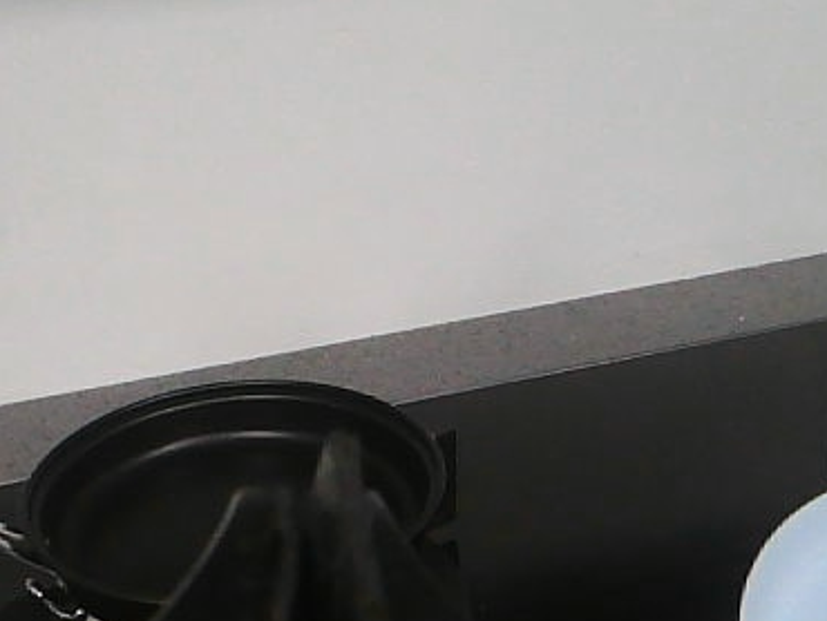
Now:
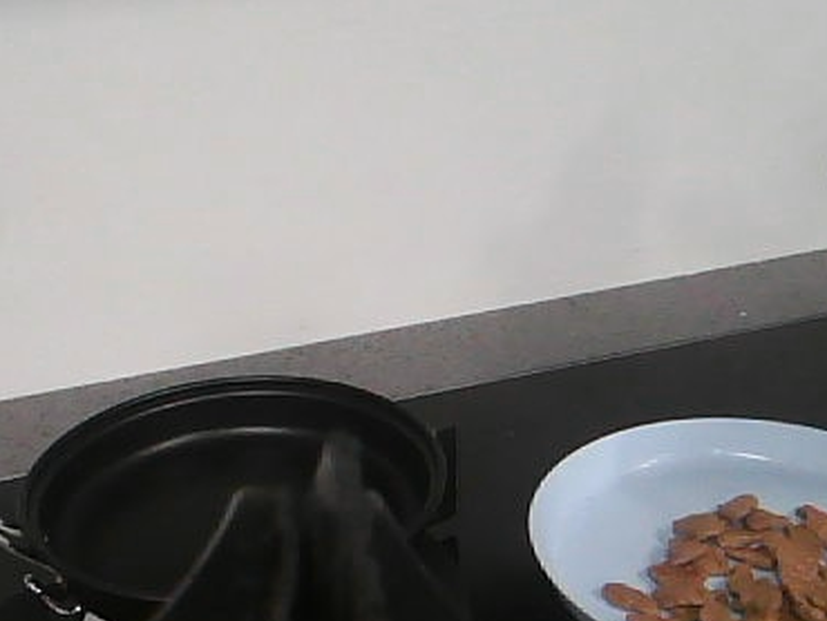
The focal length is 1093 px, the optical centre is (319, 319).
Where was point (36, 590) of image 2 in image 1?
[38, 594]
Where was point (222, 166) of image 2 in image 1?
[223, 171]
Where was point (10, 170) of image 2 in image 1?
[11, 175]
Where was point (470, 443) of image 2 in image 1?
[471, 447]
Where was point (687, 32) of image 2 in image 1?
[686, 36]
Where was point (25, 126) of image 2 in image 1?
[27, 131]
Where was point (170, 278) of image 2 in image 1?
[172, 282]
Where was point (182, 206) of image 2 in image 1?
[183, 211]
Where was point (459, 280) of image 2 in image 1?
[459, 284]
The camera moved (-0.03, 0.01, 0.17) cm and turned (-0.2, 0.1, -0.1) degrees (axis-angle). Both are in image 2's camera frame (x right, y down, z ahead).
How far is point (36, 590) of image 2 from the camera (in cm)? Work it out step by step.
In image 1: (38, 594)
Lens distortion: small
Corrected for the turn = (38, 594) rotated by (0.2, -0.1, 0.1) degrees = (36, 590)
Parallax in x = 36 − 36 = 0 px, too small to triangulate
Depth ≈ 40.6 cm
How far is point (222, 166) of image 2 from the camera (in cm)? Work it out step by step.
In image 1: (223, 171)
Lens distortion: small
Corrected for the turn = (223, 171) rotated by (0.2, -0.1, 0.1) degrees = (221, 167)
Parallax in x = 221 − 222 = -1 px, too small to triangulate
Depth ≈ 66.3 cm
